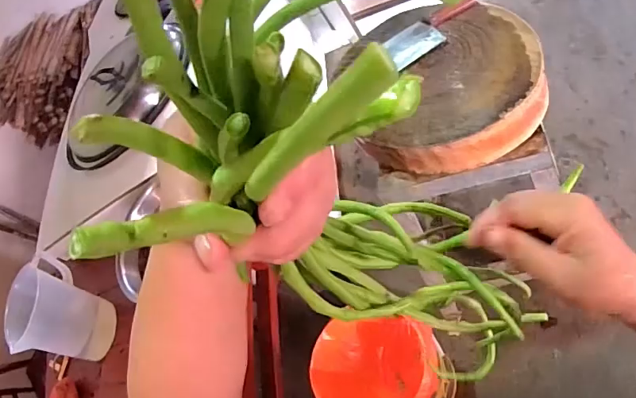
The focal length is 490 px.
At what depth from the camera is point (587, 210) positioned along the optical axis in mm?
279

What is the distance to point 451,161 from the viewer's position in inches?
31.50

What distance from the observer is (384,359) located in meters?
1.20

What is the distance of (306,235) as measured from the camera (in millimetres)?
203

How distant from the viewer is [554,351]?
1.20 metres

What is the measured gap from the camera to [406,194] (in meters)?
0.90

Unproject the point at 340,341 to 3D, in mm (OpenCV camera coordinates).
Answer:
(53, 350, 1174)

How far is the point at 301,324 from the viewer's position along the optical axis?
1.75 metres

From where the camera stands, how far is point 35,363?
188.6 centimetres

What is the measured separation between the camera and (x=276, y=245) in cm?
19.8

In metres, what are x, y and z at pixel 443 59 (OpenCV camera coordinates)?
(0.217, -0.266, 0.869)
